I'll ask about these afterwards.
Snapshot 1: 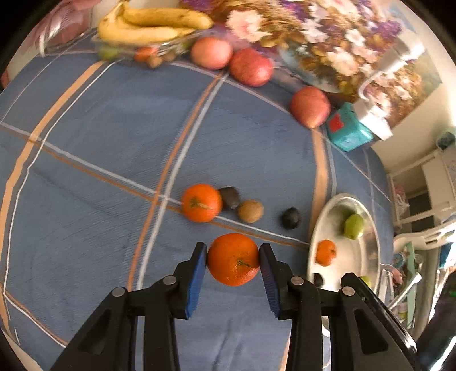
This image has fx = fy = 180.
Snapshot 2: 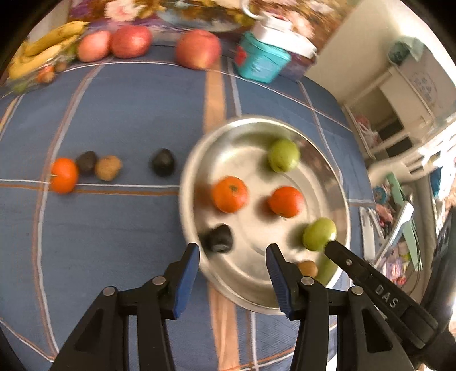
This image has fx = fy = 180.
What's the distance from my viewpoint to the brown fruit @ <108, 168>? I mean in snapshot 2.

From the lens, the brown fruit @ <108, 168> is about 0.134 m away.

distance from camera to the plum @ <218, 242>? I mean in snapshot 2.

The plum @ <218, 242> lies at roughly 0.153 m from the camera.

